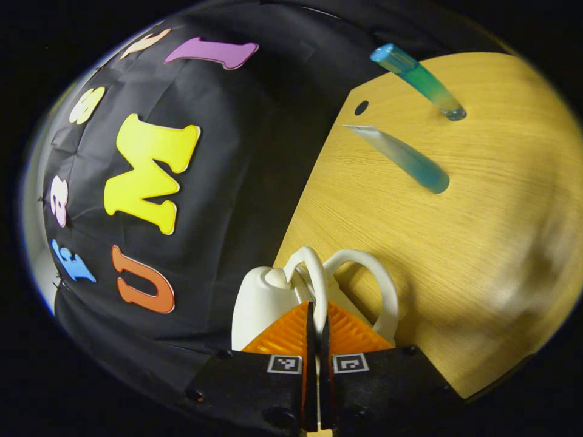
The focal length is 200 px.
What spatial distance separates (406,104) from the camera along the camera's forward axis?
0.251 metres

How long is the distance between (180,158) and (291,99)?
346 millimetres

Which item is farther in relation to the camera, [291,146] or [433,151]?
[291,146]

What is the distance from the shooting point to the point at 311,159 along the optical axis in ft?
1.706

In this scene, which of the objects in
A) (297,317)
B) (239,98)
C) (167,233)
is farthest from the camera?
(167,233)

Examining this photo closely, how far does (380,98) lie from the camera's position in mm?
333

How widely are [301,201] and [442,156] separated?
0.398m

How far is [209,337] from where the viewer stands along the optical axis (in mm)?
622

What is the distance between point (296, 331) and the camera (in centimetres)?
9.3

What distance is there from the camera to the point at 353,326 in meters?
0.094

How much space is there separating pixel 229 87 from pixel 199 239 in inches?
19.17

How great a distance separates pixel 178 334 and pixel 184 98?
971 millimetres

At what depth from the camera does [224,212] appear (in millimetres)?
504

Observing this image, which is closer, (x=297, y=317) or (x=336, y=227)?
(x=297, y=317)

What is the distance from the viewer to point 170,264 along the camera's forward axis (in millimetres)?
526

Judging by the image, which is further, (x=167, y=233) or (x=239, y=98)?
(x=167, y=233)

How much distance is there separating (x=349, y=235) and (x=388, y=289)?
0.164 m

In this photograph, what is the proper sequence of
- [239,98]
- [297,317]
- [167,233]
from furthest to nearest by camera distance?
[167,233]
[239,98]
[297,317]

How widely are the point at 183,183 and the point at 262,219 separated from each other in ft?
0.829

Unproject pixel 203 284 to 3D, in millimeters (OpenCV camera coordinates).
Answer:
(-302, 245, 566)

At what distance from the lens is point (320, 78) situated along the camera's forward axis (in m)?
0.435

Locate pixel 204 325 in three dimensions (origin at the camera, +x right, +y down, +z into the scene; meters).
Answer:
(-0.369, 0.474, 0.605)

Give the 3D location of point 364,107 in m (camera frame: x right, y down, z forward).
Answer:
(0.169, -0.318, 0.382)
